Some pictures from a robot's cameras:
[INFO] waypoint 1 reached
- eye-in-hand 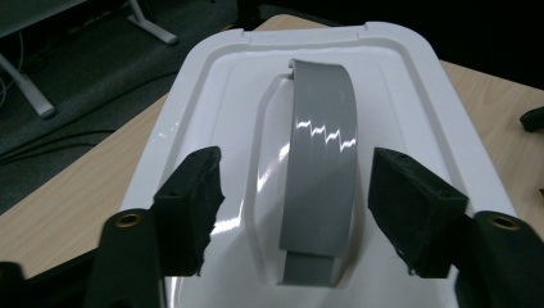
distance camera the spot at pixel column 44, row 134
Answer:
126 centimetres
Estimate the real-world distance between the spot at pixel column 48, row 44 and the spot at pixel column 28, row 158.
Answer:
95 centimetres
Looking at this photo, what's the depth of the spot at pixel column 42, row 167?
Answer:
114 centimetres
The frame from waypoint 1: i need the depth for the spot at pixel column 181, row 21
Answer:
179 centimetres
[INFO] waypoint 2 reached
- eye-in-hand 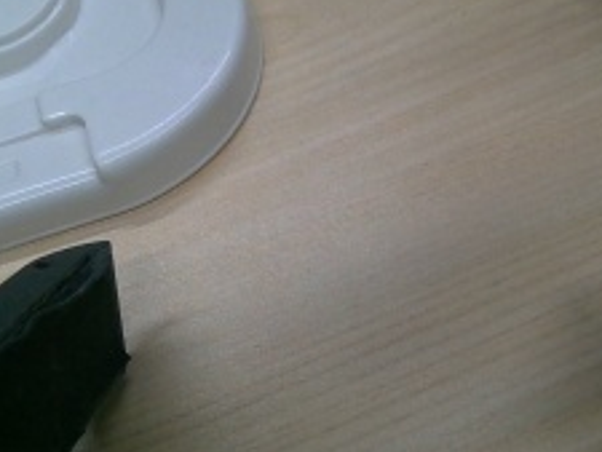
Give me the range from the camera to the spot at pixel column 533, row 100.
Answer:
12 centimetres
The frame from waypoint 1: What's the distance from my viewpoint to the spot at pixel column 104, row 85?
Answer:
145 centimetres
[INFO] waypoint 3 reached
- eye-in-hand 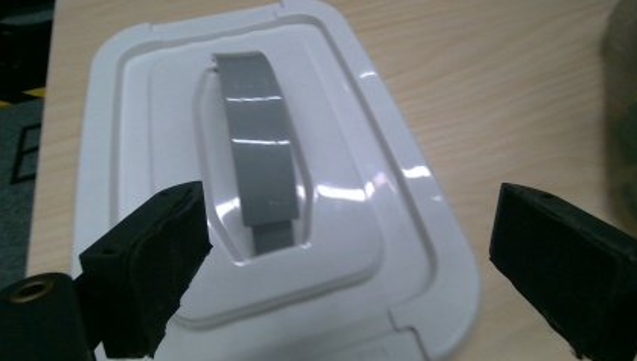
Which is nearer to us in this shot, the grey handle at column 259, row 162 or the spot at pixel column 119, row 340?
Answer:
The spot at pixel column 119, row 340
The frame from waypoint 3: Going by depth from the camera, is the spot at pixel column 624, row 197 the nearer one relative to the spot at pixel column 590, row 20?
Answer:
Yep
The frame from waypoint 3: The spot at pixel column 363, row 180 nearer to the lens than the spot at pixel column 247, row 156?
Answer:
Nope
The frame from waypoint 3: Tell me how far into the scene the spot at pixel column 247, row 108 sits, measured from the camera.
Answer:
14 centimetres
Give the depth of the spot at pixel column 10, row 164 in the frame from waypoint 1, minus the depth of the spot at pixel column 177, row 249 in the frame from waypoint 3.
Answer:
109 centimetres
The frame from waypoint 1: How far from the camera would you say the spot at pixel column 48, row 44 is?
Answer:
172 centimetres
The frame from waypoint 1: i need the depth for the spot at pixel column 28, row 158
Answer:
118 centimetres
